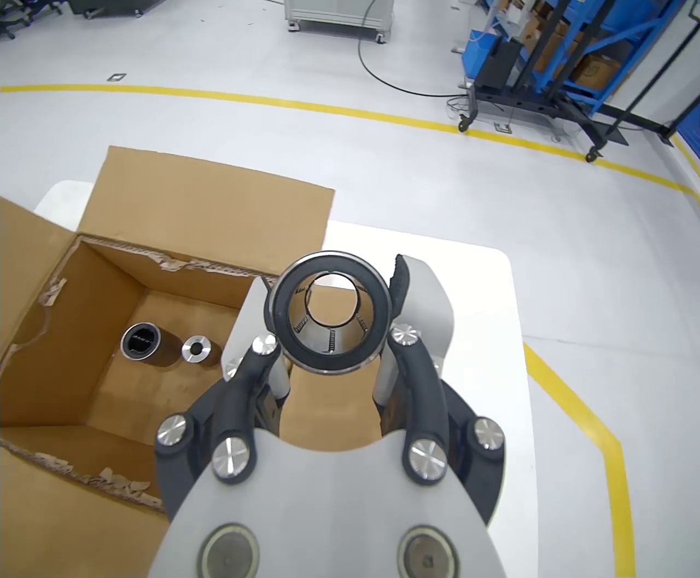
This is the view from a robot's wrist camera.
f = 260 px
Can you tell if the spot at (392, 321) is more than 5 inches away from the camera? Return a boolean.
Answer:
False
How far is the spot at (372, 71) from where the picture was taken?
Answer:
80.7 inches.
What depth would a depth sensor at the camera report for the spot at (248, 26)?
Answer:
91.0 inches.
Is the gap between the camera and the spot at (399, 387) smaller than 7 inches? Return a boolean.
Answer:
True
Where along the depth axis is the spot at (597, 252), counting from the camera?
Answer:
52.9 inches.
Please verify whether the lens is less than 44 inches from the spot at (454, 271). Return a boolean.
Answer:
True
distance from camera to the spot at (257, 402)?
Answer:
3.0 inches.
